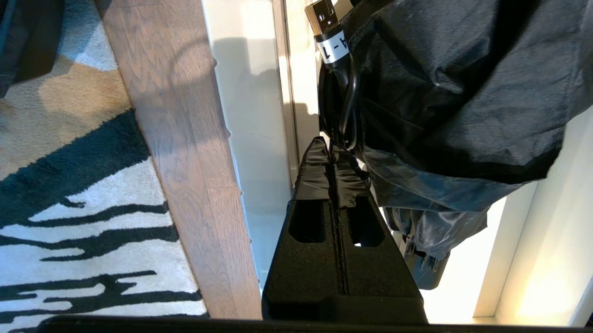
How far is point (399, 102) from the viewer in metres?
0.14

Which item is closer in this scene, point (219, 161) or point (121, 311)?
point (219, 161)

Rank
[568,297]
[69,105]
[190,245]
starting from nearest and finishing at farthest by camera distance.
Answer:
[568,297], [69,105], [190,245]

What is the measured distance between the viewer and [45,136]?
50.9cm

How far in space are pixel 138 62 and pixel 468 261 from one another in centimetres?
51.5

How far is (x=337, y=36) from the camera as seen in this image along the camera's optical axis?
4.74 inches

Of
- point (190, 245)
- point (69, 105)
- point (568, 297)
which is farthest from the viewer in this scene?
point (190, 245)

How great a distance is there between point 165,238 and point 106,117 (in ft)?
0.87

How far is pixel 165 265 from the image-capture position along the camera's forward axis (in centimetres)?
65.2

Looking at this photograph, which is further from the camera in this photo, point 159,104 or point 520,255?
point 159,104

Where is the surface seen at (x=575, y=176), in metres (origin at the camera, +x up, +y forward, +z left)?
(-0.006, 0.199, -0.188)

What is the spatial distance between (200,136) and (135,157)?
0.13 meters

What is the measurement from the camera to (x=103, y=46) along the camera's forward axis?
1.483 ft

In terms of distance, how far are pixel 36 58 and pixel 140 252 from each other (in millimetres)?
403

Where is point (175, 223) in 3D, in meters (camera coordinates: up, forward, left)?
(-0.114, 0.607, 0.248)

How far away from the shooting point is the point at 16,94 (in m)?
0.48

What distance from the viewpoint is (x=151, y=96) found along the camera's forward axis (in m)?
0.49

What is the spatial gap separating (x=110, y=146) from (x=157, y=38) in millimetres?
209

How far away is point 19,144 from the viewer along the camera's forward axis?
515 mm

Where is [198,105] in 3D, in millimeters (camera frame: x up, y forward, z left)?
(106, 502, 166)

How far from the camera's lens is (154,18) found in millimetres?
441

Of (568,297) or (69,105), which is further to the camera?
(69,105)

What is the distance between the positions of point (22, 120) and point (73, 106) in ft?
0.31
